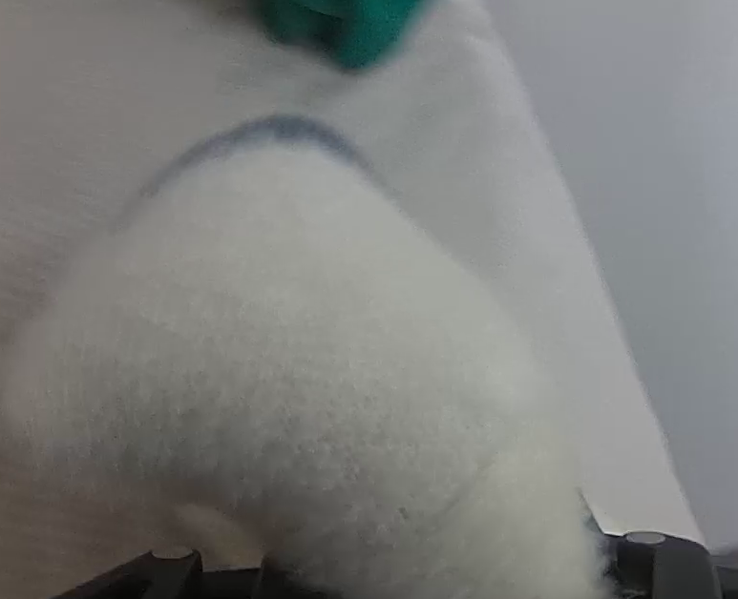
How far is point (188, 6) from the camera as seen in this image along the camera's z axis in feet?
1.011

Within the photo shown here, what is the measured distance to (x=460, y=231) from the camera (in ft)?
1.492

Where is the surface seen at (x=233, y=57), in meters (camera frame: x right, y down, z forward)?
(-0.068, -0.115, 0.327)

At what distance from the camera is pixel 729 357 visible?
159.7 cm

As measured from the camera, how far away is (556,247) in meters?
0.586

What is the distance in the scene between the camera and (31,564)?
179mm

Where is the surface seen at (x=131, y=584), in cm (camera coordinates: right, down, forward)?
(-3.5, 3.9, 9.3)

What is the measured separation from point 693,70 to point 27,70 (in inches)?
59.68

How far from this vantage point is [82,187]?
237 millimetres

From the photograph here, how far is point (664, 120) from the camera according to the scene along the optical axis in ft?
4.880

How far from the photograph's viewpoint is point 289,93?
356mm

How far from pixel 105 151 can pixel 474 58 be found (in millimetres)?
410

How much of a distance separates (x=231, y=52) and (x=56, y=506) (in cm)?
22.3

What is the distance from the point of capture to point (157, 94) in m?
0.278

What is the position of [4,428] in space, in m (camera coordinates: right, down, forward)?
(-0.109, 0.035, 0.189)

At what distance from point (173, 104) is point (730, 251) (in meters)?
1.535
